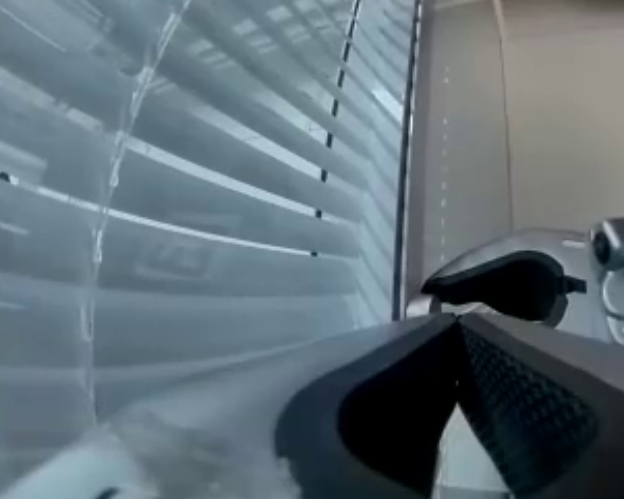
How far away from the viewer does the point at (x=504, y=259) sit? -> ~17.7 cm
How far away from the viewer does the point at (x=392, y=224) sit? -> ~21.4 cm
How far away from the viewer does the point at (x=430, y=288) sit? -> ~20.8 cm
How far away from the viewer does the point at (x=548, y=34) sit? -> ~96.2 cm
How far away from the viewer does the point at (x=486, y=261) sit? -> ~18.4 cm
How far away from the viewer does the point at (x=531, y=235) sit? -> ~17.2 cm
